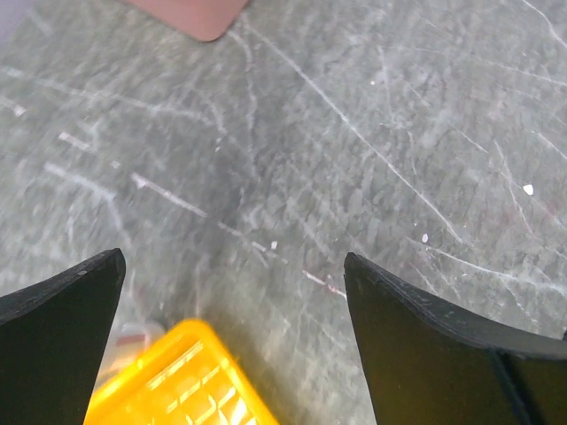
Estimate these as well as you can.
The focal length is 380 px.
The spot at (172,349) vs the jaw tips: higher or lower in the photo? The spot at (172,349) is lower in the photo.
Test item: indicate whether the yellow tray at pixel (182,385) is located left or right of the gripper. Left, as far as I can tell.
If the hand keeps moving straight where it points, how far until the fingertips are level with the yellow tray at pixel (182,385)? 2.1cm from the fingertips.
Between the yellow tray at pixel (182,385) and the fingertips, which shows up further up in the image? In the image, the fingertips appear further up.
